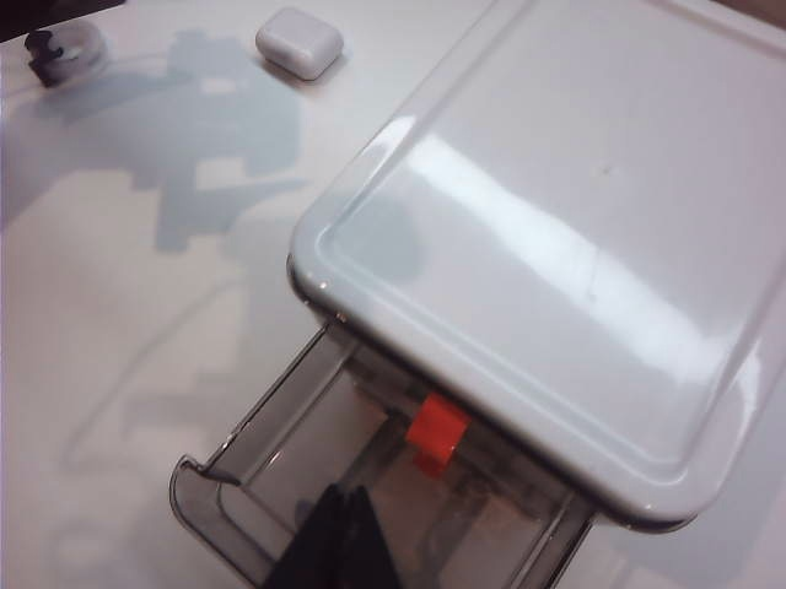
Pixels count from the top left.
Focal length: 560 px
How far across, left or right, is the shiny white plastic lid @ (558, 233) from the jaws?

Right 5.5 cm

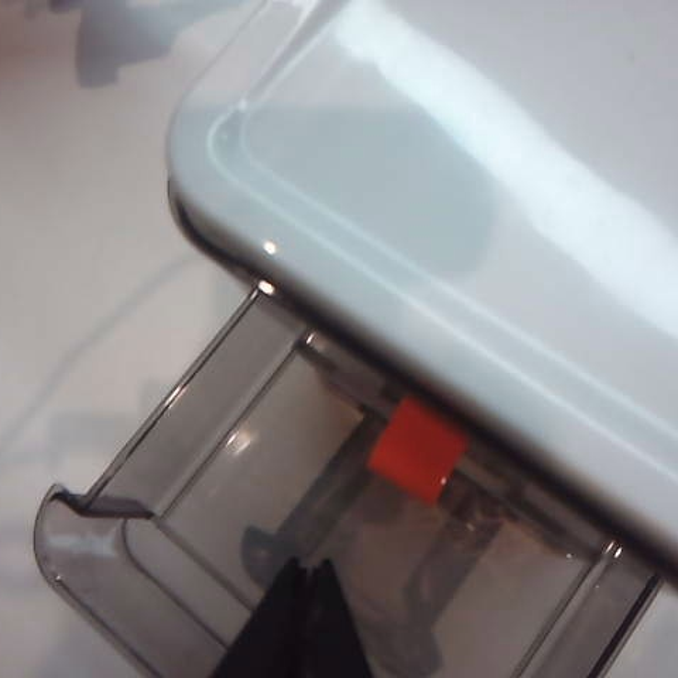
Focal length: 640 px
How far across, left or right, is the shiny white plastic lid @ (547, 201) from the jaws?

Right 3.9 cm

